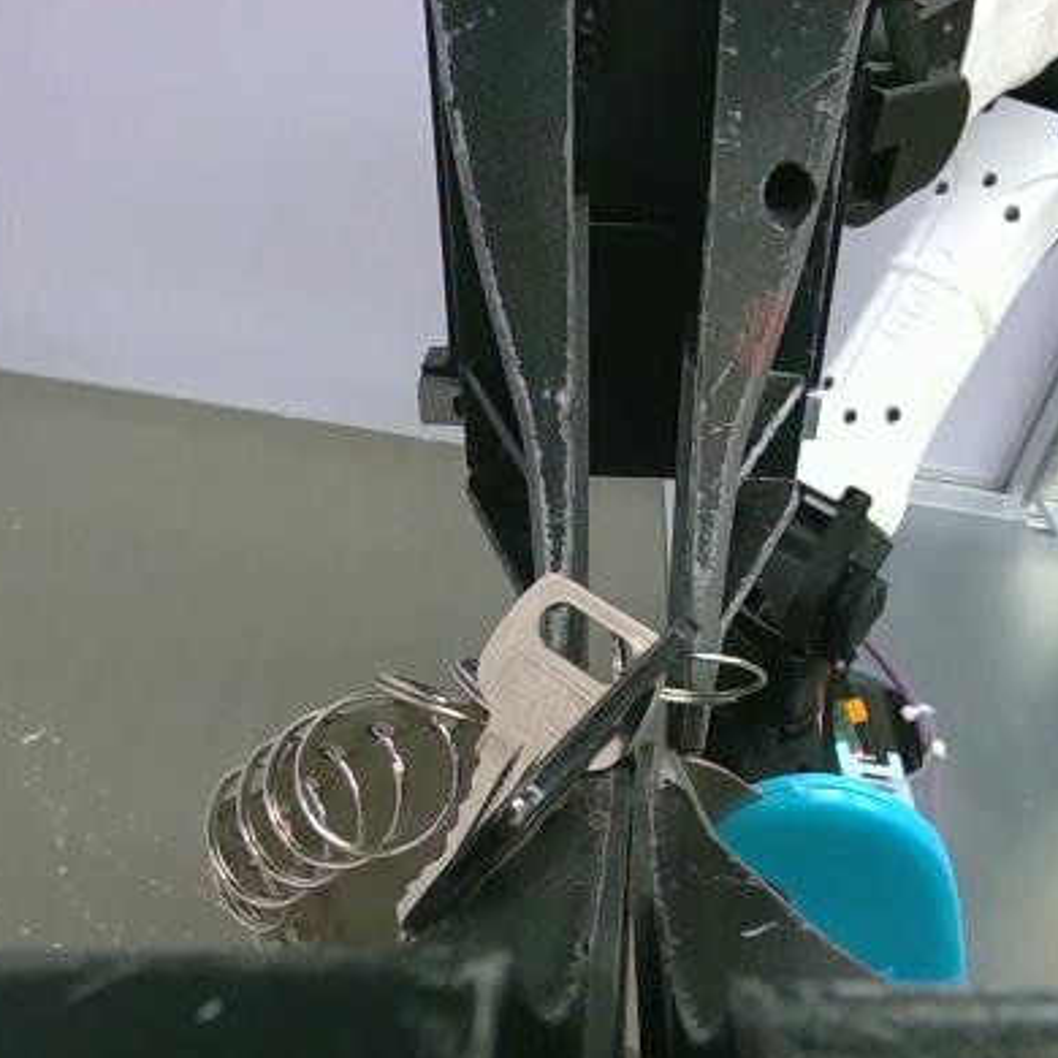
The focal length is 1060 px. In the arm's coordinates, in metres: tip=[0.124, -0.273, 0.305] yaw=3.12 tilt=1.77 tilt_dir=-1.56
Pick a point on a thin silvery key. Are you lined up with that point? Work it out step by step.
Thin silvery key: pixel (535, 690)
Where the gripper would land if it went straight down: (630, 775)
Gap right in the image ≈ -0.015 m
Gap up in the image ≈ 0.005 m
Image right, in the arm's axes = (cos(yaw), sin(yaw)) = (cos(3.12), sin(3.12)) = (-1.000, 0.022)
Image up, in the arm's axes = (-sin(yaw), cos(yaw)) = (-0.022, -1.000)
Move = gap right × image right + gap up × image up = -0.015 × (-1.000, 0.022) + 0.005 × (-0.022, -1.000) = (0.015, -0.005) m
Target = tip + move = (0.124, -0.273) + (0.015, -0.005) = (0.139, -0.278) m
Length of the move = √(0.015² + (-0.005)²) = 0.016 m
Lined up (within 0.02 m)? 0.016 < 0.02, so yes
